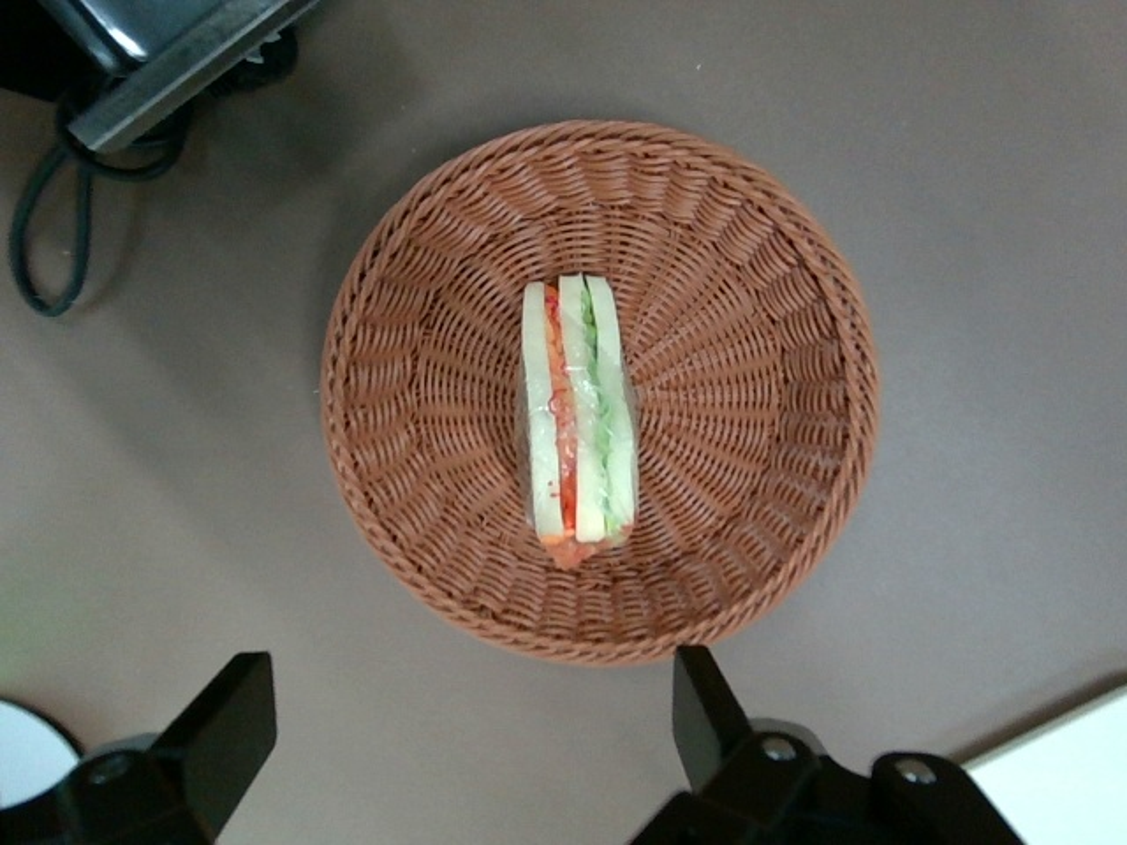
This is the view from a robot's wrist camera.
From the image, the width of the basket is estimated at 290 millimetres.
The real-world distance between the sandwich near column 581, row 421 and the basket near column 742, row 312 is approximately 126 millimetres.
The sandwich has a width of 50 millimetres.
